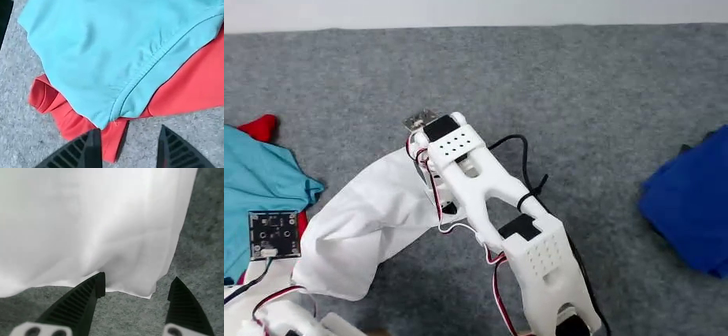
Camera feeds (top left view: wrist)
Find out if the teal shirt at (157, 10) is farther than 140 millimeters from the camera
yes
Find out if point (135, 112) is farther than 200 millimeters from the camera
yes
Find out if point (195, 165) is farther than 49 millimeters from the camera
yes
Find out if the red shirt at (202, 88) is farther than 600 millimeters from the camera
no
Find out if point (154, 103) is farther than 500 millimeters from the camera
no
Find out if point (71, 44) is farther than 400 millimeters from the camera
no
